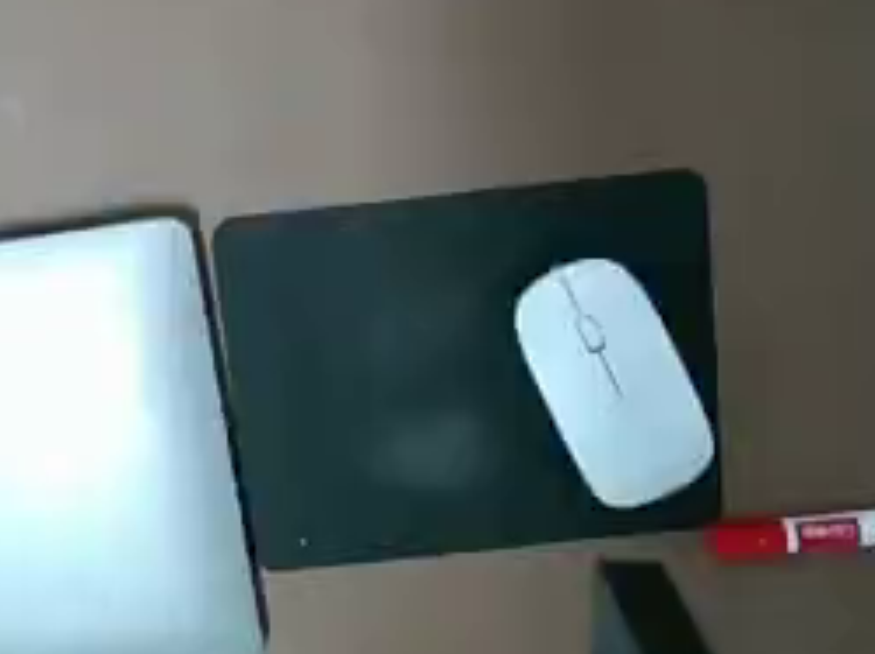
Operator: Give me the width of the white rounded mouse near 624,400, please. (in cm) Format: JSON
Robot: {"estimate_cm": 5.6}
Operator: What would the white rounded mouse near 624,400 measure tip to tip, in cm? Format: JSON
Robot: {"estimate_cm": 10.8}
